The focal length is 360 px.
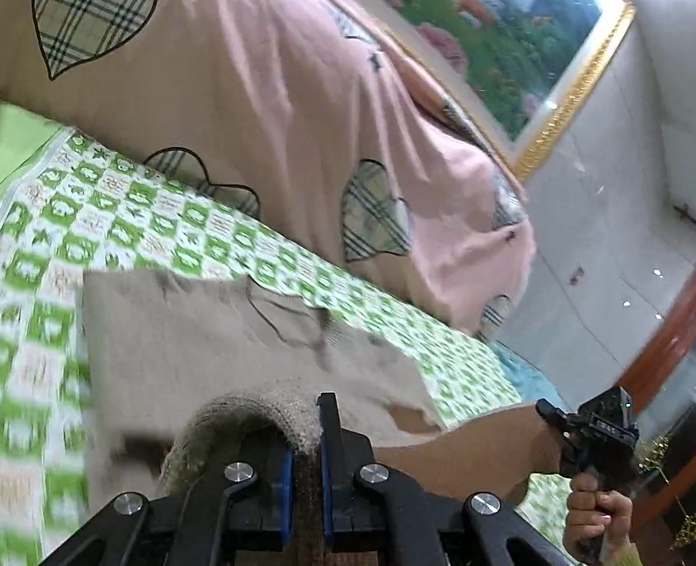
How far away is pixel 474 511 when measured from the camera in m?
0.062

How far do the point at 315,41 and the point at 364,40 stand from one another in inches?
4.45

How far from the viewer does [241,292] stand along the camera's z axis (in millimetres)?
421

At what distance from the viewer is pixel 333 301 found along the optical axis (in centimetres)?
61.5

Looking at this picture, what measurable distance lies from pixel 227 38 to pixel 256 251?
0.319m

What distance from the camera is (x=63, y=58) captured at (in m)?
0.307

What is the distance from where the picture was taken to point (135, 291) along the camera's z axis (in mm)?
291

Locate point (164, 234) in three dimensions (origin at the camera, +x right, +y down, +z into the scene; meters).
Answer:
(-0.224, -0.063, 0.402)

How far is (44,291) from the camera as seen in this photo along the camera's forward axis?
23.0cm

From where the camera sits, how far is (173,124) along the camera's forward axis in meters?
0.437

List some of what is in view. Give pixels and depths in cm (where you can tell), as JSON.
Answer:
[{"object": "framed painting", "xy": [506, 4]}, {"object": "small beige knit sweater", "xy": [219, 342], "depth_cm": 33.1}]

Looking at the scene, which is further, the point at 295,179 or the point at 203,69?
the point at 295,179

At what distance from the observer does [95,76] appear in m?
0.348

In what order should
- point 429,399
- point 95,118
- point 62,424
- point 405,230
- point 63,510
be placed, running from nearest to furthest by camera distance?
point 63,510 < point 62,424 < point 95,118 < point 429,399 < point 405,230

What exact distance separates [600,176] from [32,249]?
1.733 meters

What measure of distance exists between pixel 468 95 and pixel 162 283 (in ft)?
2.905

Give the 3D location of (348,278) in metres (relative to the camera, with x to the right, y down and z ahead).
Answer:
(0.000, -0.010, 0.693)

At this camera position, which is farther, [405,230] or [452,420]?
[405,230]
